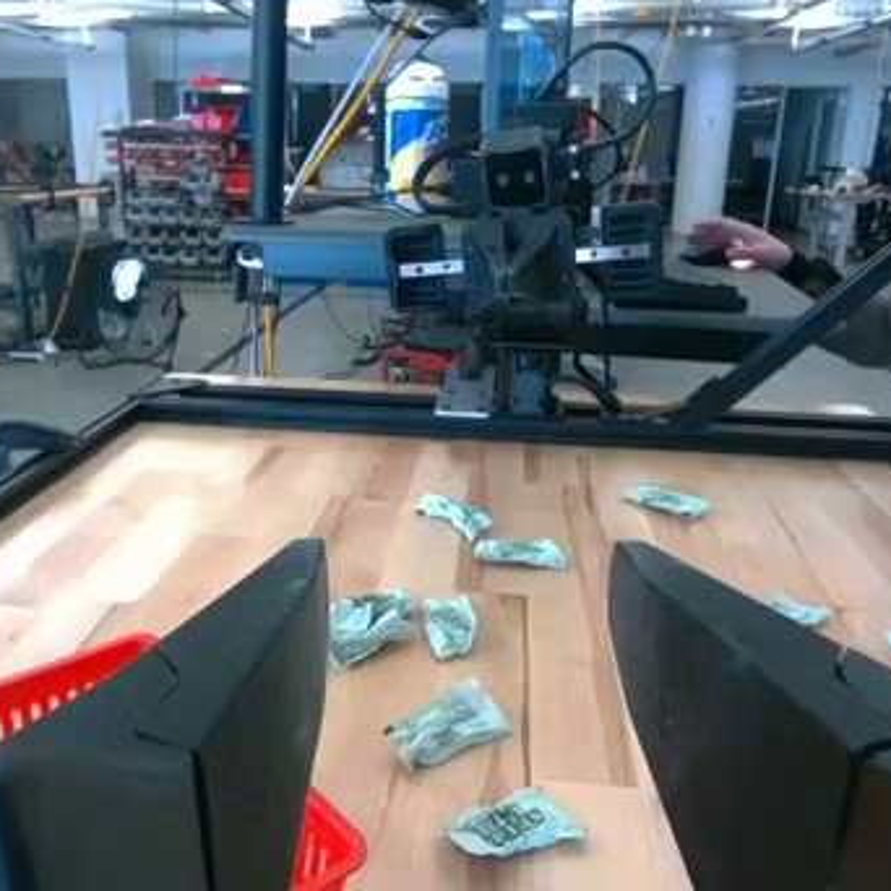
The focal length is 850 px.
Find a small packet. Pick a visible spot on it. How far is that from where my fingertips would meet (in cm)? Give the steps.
Where the fingertips would meet: at (473, 577), depth ~ 11.0 cm
Small packet: at (524, 824), depth ~ 32.4 cm
Forward = object depth - fingertip depth = 32.4 - 11.0 = 21.4 cm
Right of the fingertips ~ 4.0 cm
Down from the fingertips ~ 13.3 cm
Straight-line distance = sqrt(forward**2 + right**2 + down**2) = sqrt(21.4**2 + 4.0**2 + 13.3**2) = 25.5 cm
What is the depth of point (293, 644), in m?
0.08
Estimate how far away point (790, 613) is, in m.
0.47
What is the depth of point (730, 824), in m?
0.08
